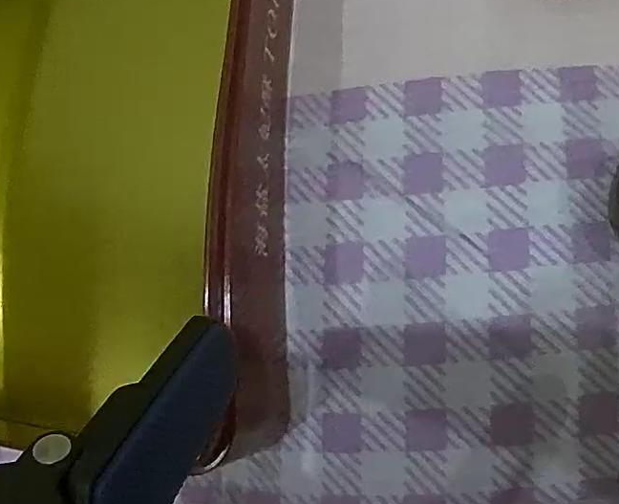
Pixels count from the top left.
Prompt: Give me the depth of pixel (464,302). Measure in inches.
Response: 6.5 inches

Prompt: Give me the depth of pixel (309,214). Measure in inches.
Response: 7.3 inches

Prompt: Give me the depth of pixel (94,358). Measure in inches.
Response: 7.9 inches

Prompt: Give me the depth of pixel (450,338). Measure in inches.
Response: 6.5 inches

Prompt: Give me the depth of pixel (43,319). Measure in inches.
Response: 8.3 inches

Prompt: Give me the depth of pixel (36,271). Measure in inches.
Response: 8.4 inches

